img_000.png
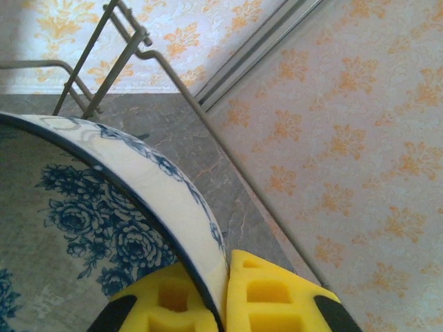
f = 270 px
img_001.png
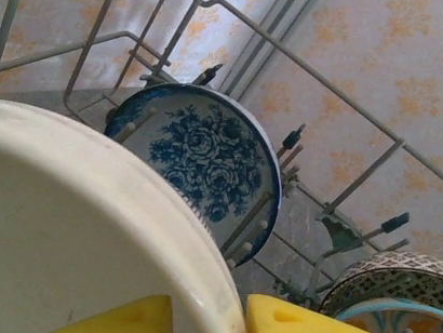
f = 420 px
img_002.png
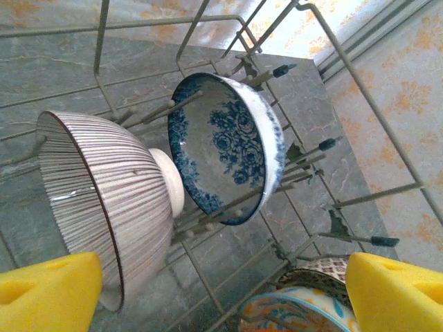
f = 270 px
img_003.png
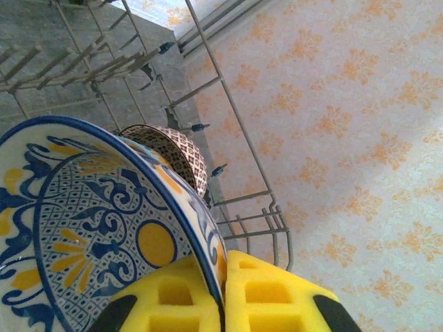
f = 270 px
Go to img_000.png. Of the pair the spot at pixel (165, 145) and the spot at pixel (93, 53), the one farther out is the spot at pixel (165, 145).
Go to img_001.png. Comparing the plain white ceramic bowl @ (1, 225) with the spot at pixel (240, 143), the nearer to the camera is the plain white ceramic bowl @ (1, 225).
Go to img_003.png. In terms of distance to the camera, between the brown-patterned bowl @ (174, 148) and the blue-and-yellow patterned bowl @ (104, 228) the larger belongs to the brown-patterned bowl.
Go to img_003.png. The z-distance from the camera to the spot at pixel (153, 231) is 127 mm.
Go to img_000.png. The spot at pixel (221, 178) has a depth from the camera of 411 mm.
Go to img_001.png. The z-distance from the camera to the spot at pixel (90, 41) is 391 mm.
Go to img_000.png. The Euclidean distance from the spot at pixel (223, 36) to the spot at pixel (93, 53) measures 180 mm.
